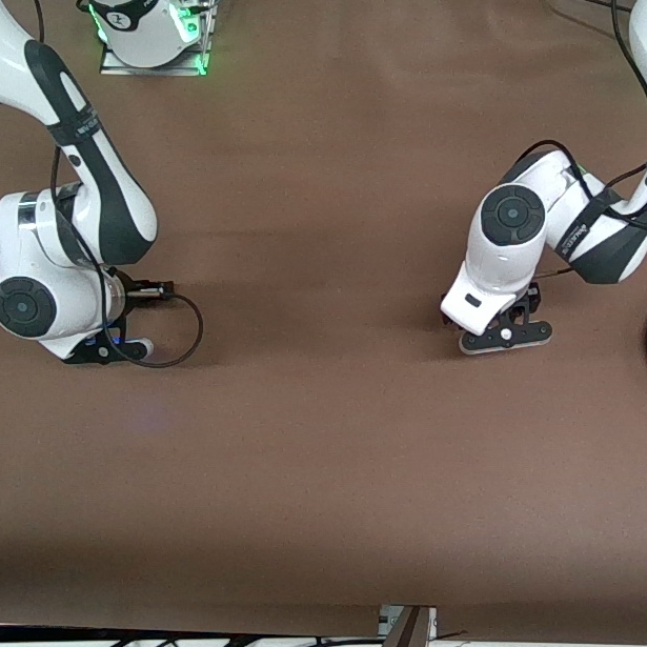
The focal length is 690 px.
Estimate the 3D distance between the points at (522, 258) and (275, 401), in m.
0.506
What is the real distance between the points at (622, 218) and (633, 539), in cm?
50.2
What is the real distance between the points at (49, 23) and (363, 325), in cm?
84.9
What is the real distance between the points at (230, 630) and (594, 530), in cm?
53.5
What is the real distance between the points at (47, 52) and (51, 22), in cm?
72.1
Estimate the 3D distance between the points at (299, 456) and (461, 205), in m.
0.491
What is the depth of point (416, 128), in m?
1.215
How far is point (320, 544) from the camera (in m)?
0.995
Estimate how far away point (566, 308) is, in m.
1.109
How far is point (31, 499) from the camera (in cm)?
101.6
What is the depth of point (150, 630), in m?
0.958
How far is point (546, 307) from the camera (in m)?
1.112
